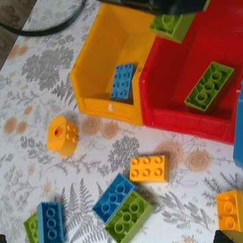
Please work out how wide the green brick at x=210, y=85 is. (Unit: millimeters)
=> Around 31 millimeters across.
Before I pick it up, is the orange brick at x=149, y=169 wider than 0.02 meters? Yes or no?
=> yes
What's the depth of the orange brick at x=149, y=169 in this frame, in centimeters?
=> About 34.0 centimeters.
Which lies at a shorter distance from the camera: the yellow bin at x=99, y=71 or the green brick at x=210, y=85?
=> the green brick
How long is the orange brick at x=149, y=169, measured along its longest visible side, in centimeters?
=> 5.2 centimeters or so.
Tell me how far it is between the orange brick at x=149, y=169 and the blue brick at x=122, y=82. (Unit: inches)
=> That's roughly 5.8 inches.
